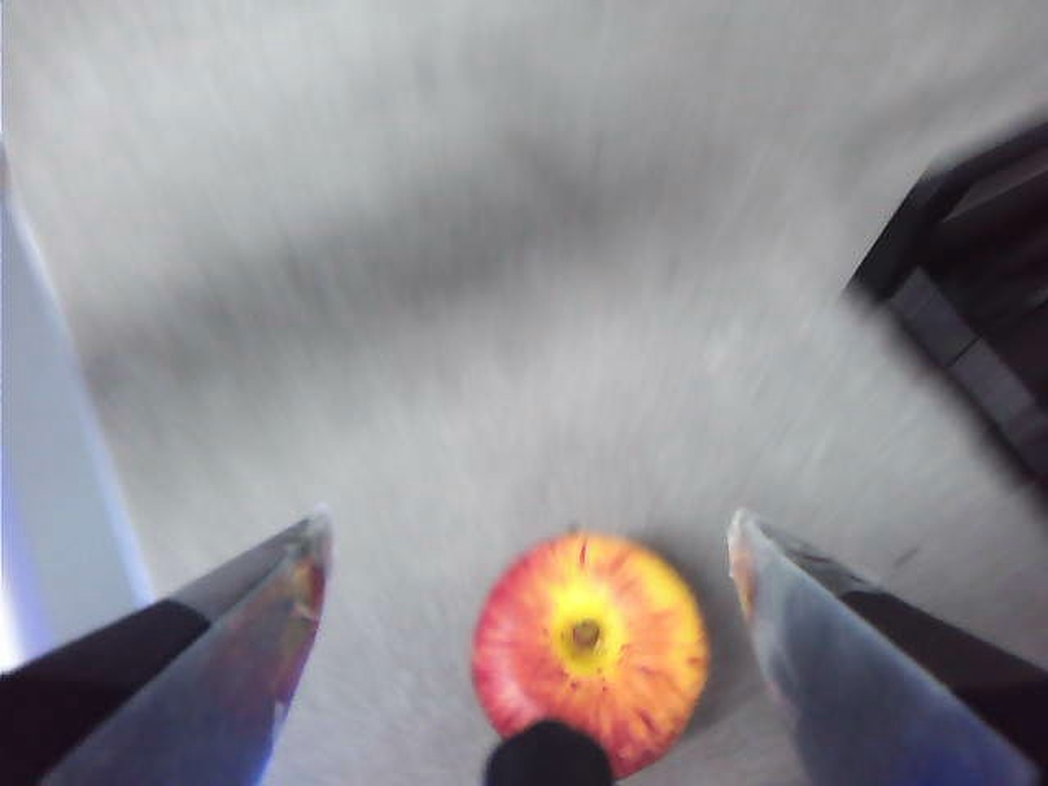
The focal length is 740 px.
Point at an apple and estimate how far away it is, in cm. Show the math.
Pixel: (591, 631)
Edge pixels: (484, 608), (701, 687)
Apparent size = sqrt((701 - 484)**2 + (687 - 608)**2) = 231 px
True size ~ 6.5 cm
Distance = focal length * true size / apparent size = 740 * 6.5 / 231 = 20.8 cm
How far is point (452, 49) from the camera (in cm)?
37.8
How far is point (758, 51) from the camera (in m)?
0.364
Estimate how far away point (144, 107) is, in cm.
37.5
